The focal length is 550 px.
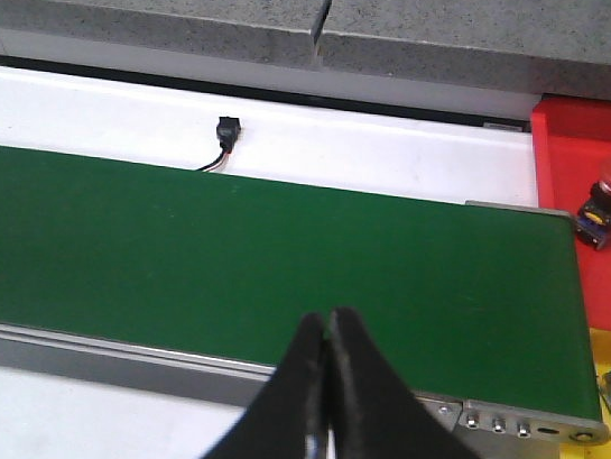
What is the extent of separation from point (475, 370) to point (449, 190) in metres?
0.22

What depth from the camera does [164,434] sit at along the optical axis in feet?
1.23

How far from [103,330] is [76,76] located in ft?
1.20

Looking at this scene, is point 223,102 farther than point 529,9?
Yes

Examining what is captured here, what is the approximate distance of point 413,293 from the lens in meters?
0.35

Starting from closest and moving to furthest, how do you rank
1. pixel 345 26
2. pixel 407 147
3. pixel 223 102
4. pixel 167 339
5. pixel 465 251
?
pixel 167 339, pixel 465 251, pixel 345 26, pixel 407 147, pixel 223 102

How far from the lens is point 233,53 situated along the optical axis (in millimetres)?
534

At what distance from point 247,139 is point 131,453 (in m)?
0.30

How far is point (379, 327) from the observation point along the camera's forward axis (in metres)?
0.34

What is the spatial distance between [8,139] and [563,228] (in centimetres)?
50.8

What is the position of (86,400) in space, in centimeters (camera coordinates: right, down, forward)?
(-14.8, 11.5, 39.0)

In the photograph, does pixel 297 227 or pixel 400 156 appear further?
pixel 400 156

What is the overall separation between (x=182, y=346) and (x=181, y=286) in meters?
0.04

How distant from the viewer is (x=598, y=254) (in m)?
0.44

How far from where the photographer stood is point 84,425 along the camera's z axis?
0.38 metres

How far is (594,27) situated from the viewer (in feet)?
1.60

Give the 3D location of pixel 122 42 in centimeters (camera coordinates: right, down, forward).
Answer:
(-18.4, -18.9, 55.7)

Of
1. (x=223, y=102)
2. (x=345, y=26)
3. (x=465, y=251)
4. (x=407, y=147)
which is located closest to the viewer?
(x=465, y=251)

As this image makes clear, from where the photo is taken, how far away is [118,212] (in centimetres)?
39.9

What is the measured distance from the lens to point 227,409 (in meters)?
0.38

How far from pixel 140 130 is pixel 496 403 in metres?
0.42

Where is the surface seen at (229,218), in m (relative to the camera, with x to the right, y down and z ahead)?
(-0.054, -0.008, 0.393)

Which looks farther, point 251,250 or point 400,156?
point 400,156
